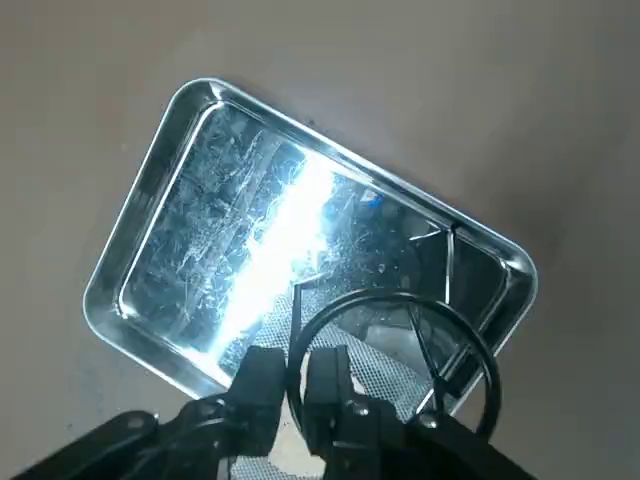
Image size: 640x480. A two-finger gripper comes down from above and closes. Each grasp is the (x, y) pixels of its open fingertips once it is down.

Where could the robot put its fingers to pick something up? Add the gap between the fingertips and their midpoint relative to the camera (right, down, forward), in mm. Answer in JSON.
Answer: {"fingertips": [[264, 157], [314, 90]], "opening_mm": 55, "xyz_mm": [-23, -79, 257]}

